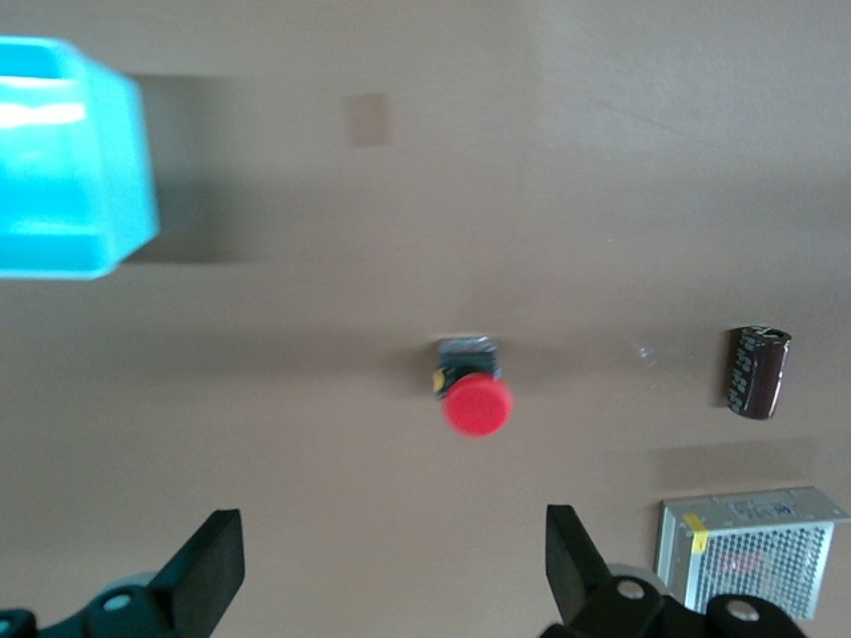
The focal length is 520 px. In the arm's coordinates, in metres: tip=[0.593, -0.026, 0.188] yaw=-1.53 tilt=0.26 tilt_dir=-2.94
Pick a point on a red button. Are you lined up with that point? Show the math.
Red button: at (480, 402)
Spot straight below the gripper: (401, 318)
Gap right in the image ≈ 0.044 m
Gap up in the image ≈ -0.025 m
Image right, in the arm's axes = (cos(yaw), sin(yaw)) = (cos(-1.53), sin(-1.53)) = (0.041, -0.999)
Image up, in the arm's axes = (-sin(yaw), cos(yaw)) = (0.999, 0.041)
Move = gap right * image right + gap up * image up = 0.044 * (0.041, -0.999) + (-0.025) * (0.999, 0.041) = (-0.023, -0.045) m
Goal = tip + move = (0.593, -0.026) + (-0.023, -0.045) = (0.570, -0.071) m
Distance to move = sqrt((-0.023)^2 + (-0.045)^2) = 0.051 m
Lined up (within 0.02 m)? 0.051 >= 0.02, so no
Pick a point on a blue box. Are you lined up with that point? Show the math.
Blue box: at (77, 205)
Spot straight below the gripper: (401, 318)
Gap right in the image ≈ -0.197 m
Gap up in the image ≈ 0.081 m
Image right, in the arm's axes = (cos(yaw), sin(yaw)) = (cos(-1.53), sin(-1.53)) = (0.041, -0.999)
Image up, in the arm's axes = (-sin(yaw), cos(yaw)) = (0.999, 0.041)
Move = gap right * image right + gap up * image up = -0.197 * (0.041, -0.999) + 0.081 * (0.999, 0.041) = (0.073, 0.200) m
Goal = tip + move = (0.593, -0.026) + (0.073, 0.200) = (0.666, 0.174) m
Distance to move = sqrt(0.073^2 + 0.200^2) = 0.213 m
Lined up (within 0.02 m)? 0.213 >= 0.02, so no
